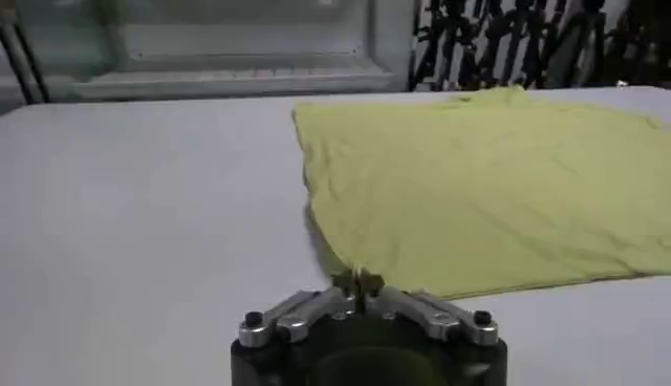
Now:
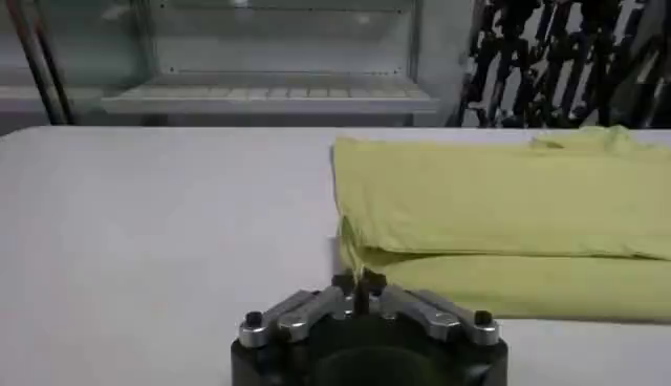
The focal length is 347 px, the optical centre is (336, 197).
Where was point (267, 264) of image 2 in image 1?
[246, 179]
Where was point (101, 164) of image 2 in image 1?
[108, 129]
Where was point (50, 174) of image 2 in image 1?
[69, 137]
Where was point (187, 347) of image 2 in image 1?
[200, 218]
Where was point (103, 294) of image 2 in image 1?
[138, 199]
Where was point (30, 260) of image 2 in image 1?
[80, 185]
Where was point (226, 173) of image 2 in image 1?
[210, 131]
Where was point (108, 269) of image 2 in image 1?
[137, 187]
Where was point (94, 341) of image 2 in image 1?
[141, 219]
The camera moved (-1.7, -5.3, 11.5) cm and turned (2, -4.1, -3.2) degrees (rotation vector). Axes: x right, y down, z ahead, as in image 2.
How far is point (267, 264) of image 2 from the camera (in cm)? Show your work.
In image 1: (246, 179)
Lens distortion: small
Corrected for the turn = (246, 179) rotated by (-2, 4.1, 3.2) degrees = (273, 187)
Parallax in y = 187 - 264 = -77 px
Pixels from centre = 187 - 197 = -10 px
Depth = (focal length × move down - pixels from centre × move ahead) / parallax = (347 × (-5.3) - (-10) × 11.5) / (-77) = (-1839.1 - (-115)) / (-77) = -1724.1 / (-77) = 22.4 cm
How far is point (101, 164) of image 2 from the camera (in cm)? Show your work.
In image 1: (108, 129)
Lens distortion: small
Corrected for the turn = (108, 129) rotated by (-2, 4.1, 3.2) degrees = (147, 133)
Parallax in x = 147 - 101 = 46 px
Pixels from centre = 147 - 336 = -189 px
Depth = (focal length × move right - pixels from centre × move ahead) / parallax = (347 × (-1.7) - (-189) × 11.5) / 46 = (-589.9 - (-2173.5)) / 46 = 1583.6 / 46 = 34.4 cm
